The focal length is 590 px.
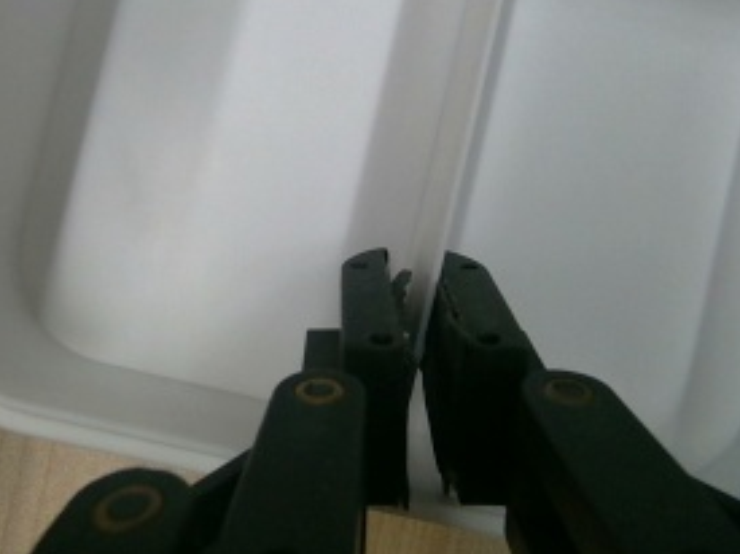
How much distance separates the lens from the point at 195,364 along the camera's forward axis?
0.319 ft

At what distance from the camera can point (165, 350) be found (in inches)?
3.81

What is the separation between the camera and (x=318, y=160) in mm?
99

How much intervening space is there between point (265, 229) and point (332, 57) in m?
0.032

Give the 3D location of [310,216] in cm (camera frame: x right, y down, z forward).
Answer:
(-1.0, -1.0, 9.9)

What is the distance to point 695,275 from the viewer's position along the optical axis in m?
0.108

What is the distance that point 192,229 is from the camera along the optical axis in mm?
98

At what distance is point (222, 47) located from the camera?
98 mm

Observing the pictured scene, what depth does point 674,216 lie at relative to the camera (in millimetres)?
108

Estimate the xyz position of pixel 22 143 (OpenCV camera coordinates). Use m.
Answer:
(-0.055, -0.021, 0.090)

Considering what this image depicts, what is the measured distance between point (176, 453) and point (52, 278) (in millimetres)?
40

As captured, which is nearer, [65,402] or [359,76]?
[65,402]

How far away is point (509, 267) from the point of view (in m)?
0.104

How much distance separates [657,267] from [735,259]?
0.64 inches

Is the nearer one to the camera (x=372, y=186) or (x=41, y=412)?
(x=41, y=412)

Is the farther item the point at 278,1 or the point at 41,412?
the point at 278,1

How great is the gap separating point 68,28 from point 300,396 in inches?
2.92

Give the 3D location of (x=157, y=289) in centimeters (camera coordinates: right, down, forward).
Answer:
(-3.6, 0.2, 9.7)

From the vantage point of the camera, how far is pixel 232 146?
3.86 inches

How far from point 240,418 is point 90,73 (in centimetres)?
6.2
